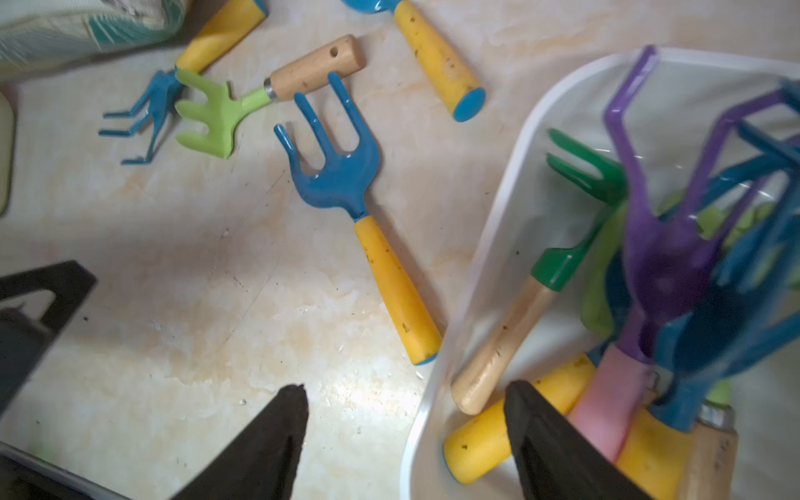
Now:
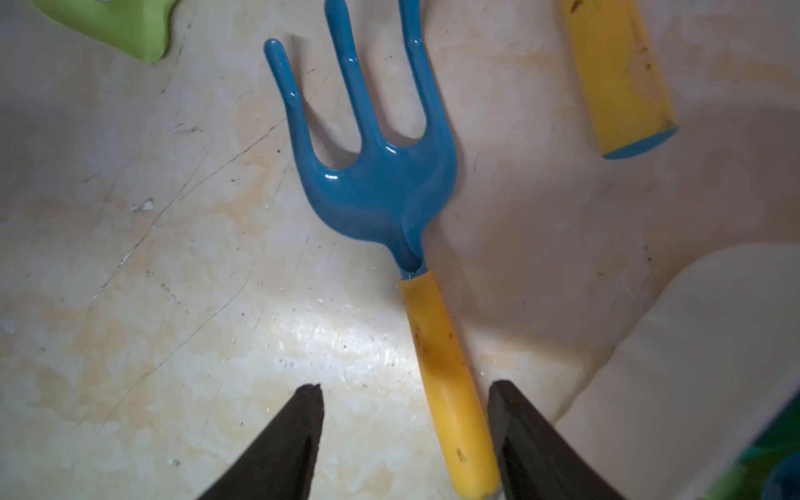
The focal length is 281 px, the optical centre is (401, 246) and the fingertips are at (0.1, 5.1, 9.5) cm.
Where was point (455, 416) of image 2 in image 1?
[397, 302]
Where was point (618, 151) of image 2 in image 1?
[457, 113]
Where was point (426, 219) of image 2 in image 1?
[364, 188]
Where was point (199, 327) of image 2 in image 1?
[254, 299]
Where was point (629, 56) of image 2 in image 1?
[442, 65]
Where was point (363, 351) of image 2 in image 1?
[349, 289]
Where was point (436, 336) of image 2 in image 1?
[377, 251]
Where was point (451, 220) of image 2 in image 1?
[384, 189]
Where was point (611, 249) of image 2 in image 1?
[488, 175]
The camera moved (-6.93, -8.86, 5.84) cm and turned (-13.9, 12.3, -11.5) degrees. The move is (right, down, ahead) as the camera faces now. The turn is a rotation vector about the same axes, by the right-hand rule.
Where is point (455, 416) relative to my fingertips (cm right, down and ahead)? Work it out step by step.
Same point in image 1: (397, 302)
Lens distortion: small
Corrected for the turn = (397, 302) rotated by (13.9, -12.3, 11.5) degrees = (332, 226)
Shift in y = 226 - 416 = -190 px
Pixels from centre = 226 - 246 = -20 px
Depth = (focal length × move down - pixels from centre × move ahead) / shift = (281 × (-8.86) - (-20) × 5.84) / (-190) = (-2489.66 - (-116.8)) / (-190) = -2372.86 / (-190) = 12.5 cm
Right of the camera ≈ 2.4 cm
Down from the camera ≈ 7.1 cm
From the fingertips = (right, down, depth) - fingertips = (2.4, 7.1, 12.5) - (0.1, 5.1, 9.5) = (2.3, 2.0, 3.0) cm
Between the fingers? no
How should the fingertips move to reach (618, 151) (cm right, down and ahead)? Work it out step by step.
Same point in image 1: (457, 113)
Lens distortion: small
Corrected for the turn = (457, 113) rotated by (13.9, -12.3, 11.5) degrees = (436, 34)
Shift in x = 436 - 618 = -182 px
Pixels from centre = 436 - 401 = 35 px
Depth = (focal length × move right - pixels from centre × move ahead) / shift = (281 × (-6.93) - 35 × 5.84) / (-182) = (-1947.33 - 204.4) / (-182) = -2151.73 / (-182) = 11.8 cm
Right of the camera ≈ 9.1 cm
Down from the camera ≈ -3.7 cm
From the fingertips = (right, down, depth) - fingertips = (9.1, -3.7, 11.8) - (0.1, 5.1, 9.5) = (9.0, -8.8, 2.3) cm
Between the fingers? no
